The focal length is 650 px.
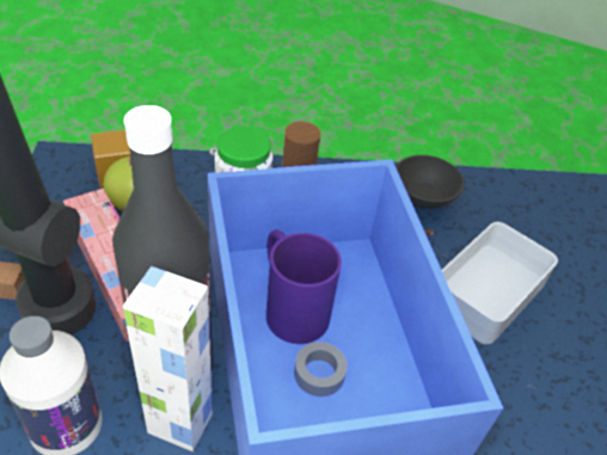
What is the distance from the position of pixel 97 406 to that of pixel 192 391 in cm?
11.4

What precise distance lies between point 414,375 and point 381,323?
0.227ft

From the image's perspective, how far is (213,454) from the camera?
58.5 centimetres

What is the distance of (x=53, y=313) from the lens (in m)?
0.634

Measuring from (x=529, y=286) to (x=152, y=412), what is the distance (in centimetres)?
45.0

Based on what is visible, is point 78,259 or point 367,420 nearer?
point 367,420

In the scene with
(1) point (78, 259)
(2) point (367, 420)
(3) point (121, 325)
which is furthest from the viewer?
(1) point (78, 259)

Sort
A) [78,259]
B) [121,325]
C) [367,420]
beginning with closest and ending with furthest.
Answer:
1. [367,420]
2. [121,325]
3. [78,259]

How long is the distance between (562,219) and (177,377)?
56.7 centimetres

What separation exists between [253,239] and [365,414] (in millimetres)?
238

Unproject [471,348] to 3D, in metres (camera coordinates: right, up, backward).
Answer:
(0.141, -0.101, -0.546)

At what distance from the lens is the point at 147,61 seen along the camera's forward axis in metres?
2.592

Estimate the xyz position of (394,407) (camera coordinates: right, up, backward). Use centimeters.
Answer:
(8.9, -17.6, -63.1)

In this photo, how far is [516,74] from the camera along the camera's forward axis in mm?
2746

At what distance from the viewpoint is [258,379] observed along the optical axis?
25.17 inches

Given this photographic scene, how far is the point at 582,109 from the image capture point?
2.607 meters

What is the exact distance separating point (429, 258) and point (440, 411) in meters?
0.159

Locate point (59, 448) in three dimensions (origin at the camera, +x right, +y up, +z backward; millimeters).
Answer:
(-214, -193, -557)

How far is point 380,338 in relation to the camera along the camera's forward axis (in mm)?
686

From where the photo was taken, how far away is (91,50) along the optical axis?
2613mm

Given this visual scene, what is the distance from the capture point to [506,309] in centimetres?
72.8
